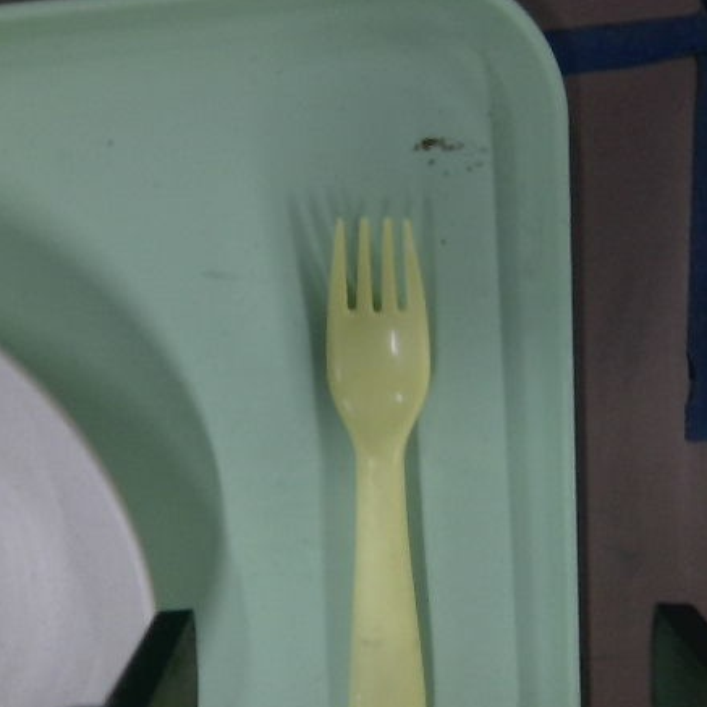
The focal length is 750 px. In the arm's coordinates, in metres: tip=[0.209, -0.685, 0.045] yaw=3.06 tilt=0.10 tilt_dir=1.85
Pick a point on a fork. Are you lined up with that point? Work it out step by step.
Fork: at (377, 348)
Spot straight below the gripper: (404, 544)
Error right in the picture ≈ -0.006 m
Error up in the picture ≈ 0.054 m
Picture right, in the arm's axes = (cos(yaw), sin(yaw)) = (cos(3.06), sin(3.06)) = (-0.997, 0.082)
Picture up, in the arm's axes = (-sin(yaw), cos(yaw)) = (-0.082, -0.997)
Move = error right * picture right + error up * picture up = -0.006 * (-0.997, 0.082) + 0.054 * (-0.082, -0.997) = (0.002, -0.054) m
Goal = tip + move = (0.209, -0.685) + (0.002, -0.054) = (0.211, -0.739) m
Length of the move = sqrt(0.002^2 + (-0.054)^2) = 0.054 m
Lined up (within 0.02 m)? 0.054 >= 0.02, so no
